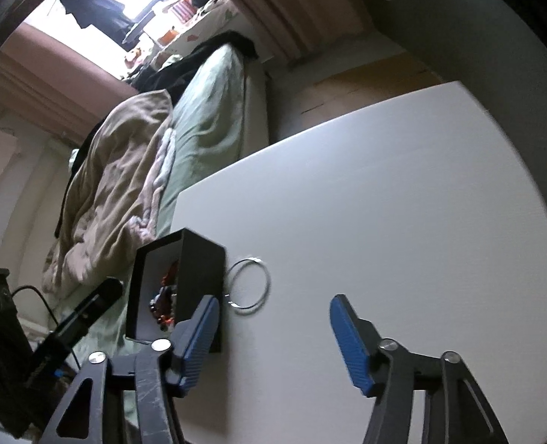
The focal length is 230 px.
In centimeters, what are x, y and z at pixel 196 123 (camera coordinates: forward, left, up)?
(51.7, 18.8, 24.9)

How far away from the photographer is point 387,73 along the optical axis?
2.675 feet

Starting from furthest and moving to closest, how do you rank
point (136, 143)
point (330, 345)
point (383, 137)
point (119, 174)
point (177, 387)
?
point (136, 143), point (119, 174), point (383, 137), point (330, 345), point (177, 387)

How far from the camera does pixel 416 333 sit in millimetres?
120

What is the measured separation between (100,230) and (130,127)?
307mm

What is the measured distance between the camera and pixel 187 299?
185mm

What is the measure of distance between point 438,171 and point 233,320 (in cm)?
22.7

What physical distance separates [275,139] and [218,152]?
1.763 feet

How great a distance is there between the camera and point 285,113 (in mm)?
1068

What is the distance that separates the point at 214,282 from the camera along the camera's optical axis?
8.65 inches

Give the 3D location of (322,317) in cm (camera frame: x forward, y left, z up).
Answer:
(16.2, -3.8, -7.2)

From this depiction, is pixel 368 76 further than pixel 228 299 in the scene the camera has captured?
Yes

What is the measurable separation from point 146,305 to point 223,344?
0.368 feet

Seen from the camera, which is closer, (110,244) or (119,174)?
(110,244)

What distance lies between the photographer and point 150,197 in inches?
16.02

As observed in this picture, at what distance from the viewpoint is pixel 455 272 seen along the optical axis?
12.0 cm

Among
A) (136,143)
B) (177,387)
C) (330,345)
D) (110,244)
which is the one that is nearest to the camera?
(177,387)

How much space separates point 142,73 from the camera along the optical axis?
1.266 m

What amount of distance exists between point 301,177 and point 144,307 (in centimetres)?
23.3

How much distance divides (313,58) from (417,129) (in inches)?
54.57

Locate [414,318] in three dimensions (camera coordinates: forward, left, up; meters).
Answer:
(0.125, -0.095, -0.063)

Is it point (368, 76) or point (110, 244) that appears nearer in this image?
point (110, 244)

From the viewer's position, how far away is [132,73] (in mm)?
1505
